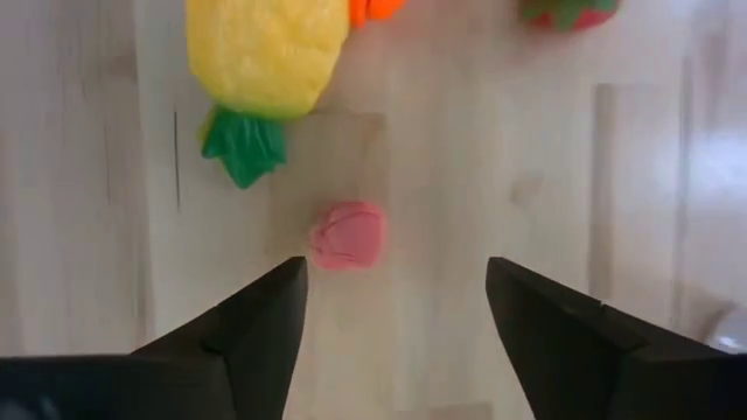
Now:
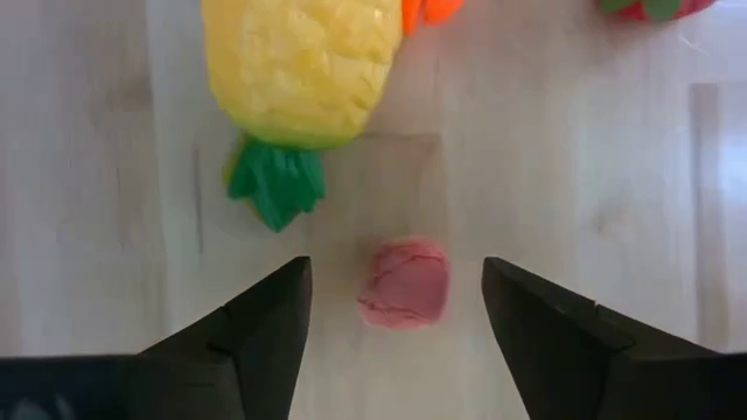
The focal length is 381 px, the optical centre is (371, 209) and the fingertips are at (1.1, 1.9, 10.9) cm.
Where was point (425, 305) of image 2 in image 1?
[363, 251]
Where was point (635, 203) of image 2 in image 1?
[545, 179]
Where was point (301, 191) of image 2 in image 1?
[266, 156]
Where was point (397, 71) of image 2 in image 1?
[346, 60]
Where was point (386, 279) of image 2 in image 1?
[333, 229]
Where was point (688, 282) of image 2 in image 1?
[583, 244]
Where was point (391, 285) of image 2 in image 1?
[336, 234]
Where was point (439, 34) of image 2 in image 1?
[385, 29]
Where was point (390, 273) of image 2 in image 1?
[336, 224]
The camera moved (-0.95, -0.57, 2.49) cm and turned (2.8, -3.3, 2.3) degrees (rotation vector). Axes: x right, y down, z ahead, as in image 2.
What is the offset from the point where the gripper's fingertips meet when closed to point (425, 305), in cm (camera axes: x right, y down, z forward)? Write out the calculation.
Match in image 1: (363, 251)
Lens distortion: small
With the camera's turn undone = (363, 251) rotated by (-2.8, 3.3, -2.3) degrees = (387, 270)
Disparity in x = 387 - 425 = -38 px
Pixels from centre = 387 - 371 = 16 px
Depth = (focal length * move right - pixels from centre * move ahead) / disparity = (381 * (-0.95) - 16 * 2.49) / (-38) = (-361.95 - 39.84) / (-38) = -401.79 / (-38) = 10.6 cm
Right of the camera = (x - centre x) * depth / focal length = (425 - 371) * 10.6 / 381 = 1.5 cm
Down from the camera = (y - centre y) * depth / focal length = (305 - 209) * 10.6 / 381 = 2.7 cm
From the fingertips = (right, down, depth) - fingertips = (1.5, 2.7, 10.6) - (1.1, 1.9, 10.9) = (0.4, 0.8, -0.3) cm
Is that point where the fingertips would close? yes
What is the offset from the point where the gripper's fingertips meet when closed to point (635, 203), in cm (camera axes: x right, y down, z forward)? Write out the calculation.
Match in image 1: (545, 179)
Lens distortion: small
With the camera's turn undone = (545, 179) rotated by (-2.8, 3.3, -2.3) degrees = (571, 190)
Disparity in x = 571 - 635 = -64 px
Pixels from centre = 571 - 371 = 200 px
Depth = (focal length * move right - pixels from centre * move ahead) / disparity = (381 * (-0.95) - 200 * 2.49) / (-64) = (-361.95 - 498) / (-64) = -859.95 / (-64) = 13.4 cm
Right of the camera = (x - centre x) * depth / focal length = (635 - 371) * 13.4 / 381 = 9.3 cm
Down from the camera = (y - centre y) * depth / focal length = (203 - 209) * 13.4 / 381 = -0.2 cm
From the fingertips = (right, down, depth) - fingertips = (9.3, -0.2, 13.4) - (1.1, 1.9, 10.9) = (8.2, -2.1, 2.5) cm
Is that point where the fingertips would close? no
